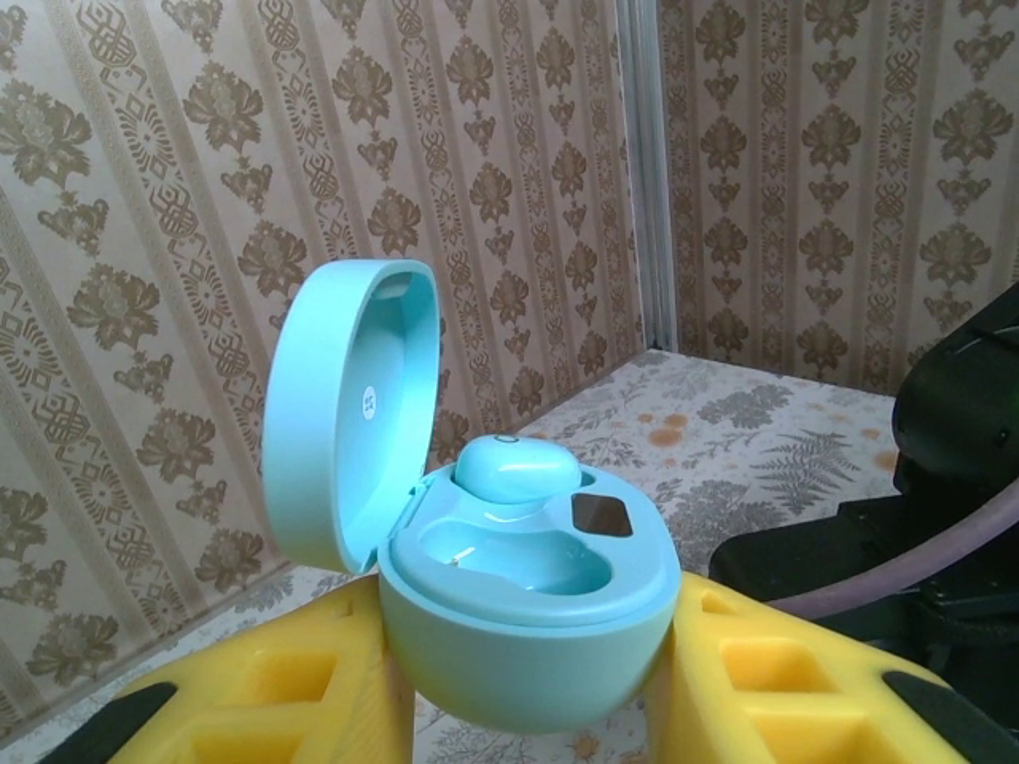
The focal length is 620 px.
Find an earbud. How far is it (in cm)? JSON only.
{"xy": [500, 468], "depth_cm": 9.7}
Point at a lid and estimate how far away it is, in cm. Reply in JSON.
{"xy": [327, 417], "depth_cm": 6.3}
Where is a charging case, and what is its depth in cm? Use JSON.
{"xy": [529, 608], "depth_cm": 6.5}
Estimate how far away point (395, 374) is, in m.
0.105
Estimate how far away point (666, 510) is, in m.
0.620
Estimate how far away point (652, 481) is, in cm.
66.9
